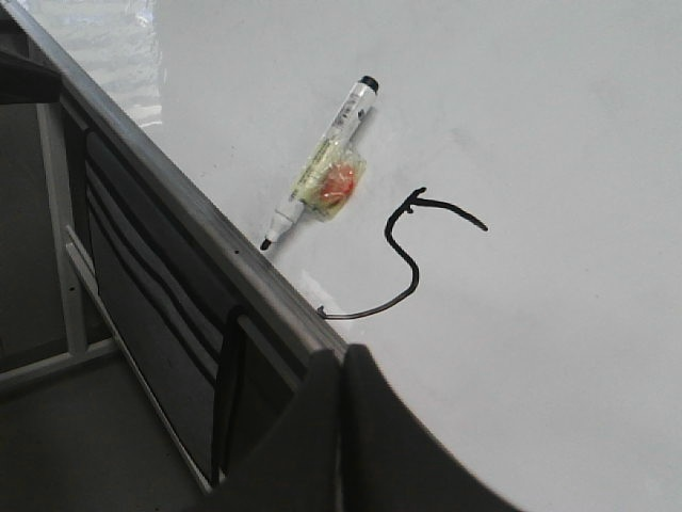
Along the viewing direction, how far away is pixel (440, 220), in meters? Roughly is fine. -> 0.30 m
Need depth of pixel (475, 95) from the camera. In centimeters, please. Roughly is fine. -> 33 cm
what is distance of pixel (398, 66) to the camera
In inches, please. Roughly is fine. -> 14 in
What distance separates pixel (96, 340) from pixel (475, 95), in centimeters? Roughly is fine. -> 116 cm
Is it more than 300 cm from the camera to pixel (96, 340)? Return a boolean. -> false
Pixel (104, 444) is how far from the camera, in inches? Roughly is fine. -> 44 in
